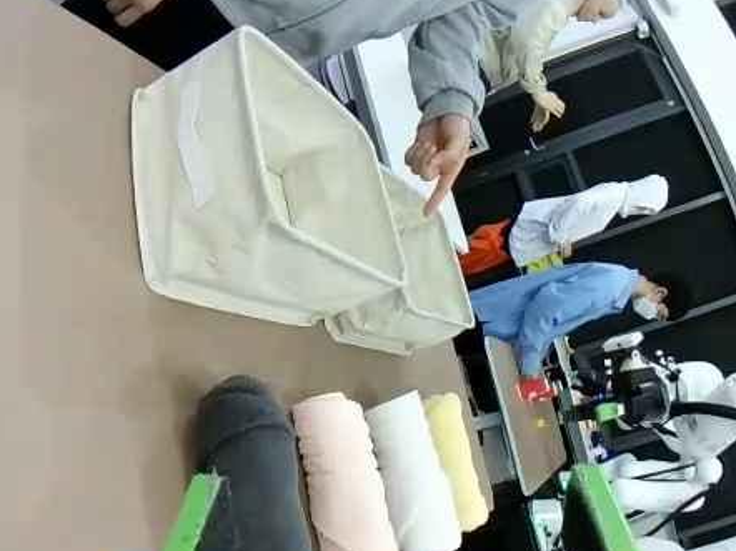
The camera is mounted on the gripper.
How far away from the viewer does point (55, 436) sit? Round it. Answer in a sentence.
The depth is 14 inches.
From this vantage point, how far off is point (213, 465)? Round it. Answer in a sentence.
The depth is 17 inches.
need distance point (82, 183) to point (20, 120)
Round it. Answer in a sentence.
It's about 3 inches.
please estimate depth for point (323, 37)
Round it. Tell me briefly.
Around 31 inches.
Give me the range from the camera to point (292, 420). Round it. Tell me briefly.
Roughly 24 inches from the viewpoint.
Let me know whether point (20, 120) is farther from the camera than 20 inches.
No
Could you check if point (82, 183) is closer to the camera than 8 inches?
No
